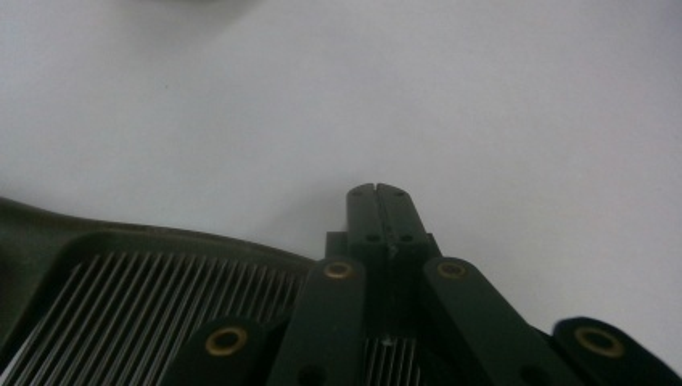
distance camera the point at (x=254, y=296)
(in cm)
about 7.9 centimeters
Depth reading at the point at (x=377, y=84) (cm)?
about 13.8 centimeters
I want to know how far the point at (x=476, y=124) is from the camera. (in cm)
about 14.0 centimeters
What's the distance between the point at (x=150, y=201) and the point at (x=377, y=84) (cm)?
about 9.1 centimeters
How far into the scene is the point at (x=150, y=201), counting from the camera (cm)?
about 10.3 centimeters
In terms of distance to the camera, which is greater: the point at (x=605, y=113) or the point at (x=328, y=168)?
the point at (x=605, y=113)
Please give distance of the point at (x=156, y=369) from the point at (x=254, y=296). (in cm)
about 2.3 centimeters
